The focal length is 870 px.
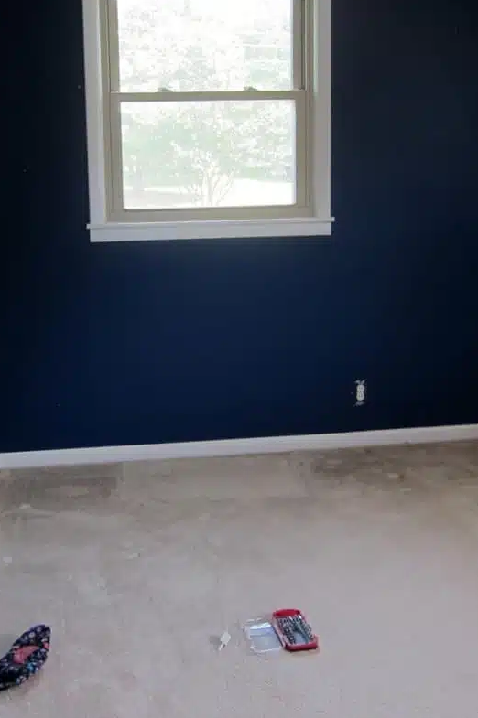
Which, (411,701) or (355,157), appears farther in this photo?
(355,157)

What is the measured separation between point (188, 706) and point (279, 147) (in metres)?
2.59

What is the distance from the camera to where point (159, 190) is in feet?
12.9

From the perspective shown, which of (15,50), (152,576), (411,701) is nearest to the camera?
(411,701)

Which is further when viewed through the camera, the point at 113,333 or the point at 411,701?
the point at 113,333

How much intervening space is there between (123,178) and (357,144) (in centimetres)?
110

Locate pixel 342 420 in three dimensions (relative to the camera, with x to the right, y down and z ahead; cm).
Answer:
(50, 30, 424)

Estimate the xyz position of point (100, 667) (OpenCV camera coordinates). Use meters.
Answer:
(-0.38, 0.85, 2.42)

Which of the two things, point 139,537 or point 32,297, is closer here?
point 139,537

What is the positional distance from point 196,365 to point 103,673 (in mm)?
1876

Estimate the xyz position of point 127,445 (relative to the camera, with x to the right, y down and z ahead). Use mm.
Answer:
(-521, 406, 4068)

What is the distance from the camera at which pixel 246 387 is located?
4124mm

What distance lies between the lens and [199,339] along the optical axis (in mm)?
4051

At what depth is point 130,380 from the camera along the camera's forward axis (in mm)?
4027

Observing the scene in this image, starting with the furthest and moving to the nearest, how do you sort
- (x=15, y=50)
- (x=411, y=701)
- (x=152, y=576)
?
(x=15, y=50)
(x=152, y=576)
(x=411, y=701)

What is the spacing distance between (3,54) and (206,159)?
1.00 meters

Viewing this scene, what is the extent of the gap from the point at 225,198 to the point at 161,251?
397 mm

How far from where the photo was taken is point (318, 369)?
4.18m

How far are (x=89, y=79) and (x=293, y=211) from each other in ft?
3.64

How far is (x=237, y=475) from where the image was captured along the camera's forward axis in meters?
3.87

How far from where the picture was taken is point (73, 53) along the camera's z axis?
3.72 metres

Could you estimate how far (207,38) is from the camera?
152 inches

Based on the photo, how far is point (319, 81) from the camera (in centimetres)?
390
